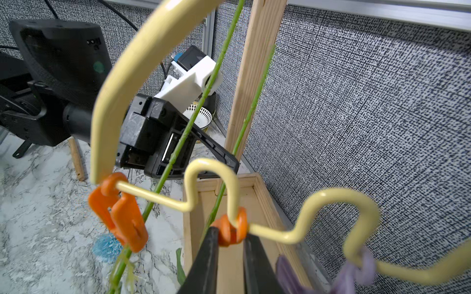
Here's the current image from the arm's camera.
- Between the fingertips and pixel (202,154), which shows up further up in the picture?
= pixel (202,154)
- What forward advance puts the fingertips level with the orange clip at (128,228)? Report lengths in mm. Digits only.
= 9
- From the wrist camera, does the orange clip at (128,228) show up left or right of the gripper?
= left
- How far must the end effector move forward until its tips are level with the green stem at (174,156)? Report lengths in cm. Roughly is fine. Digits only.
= 7
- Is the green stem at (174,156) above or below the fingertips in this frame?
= above
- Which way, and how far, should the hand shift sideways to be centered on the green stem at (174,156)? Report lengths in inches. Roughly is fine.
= left: 2
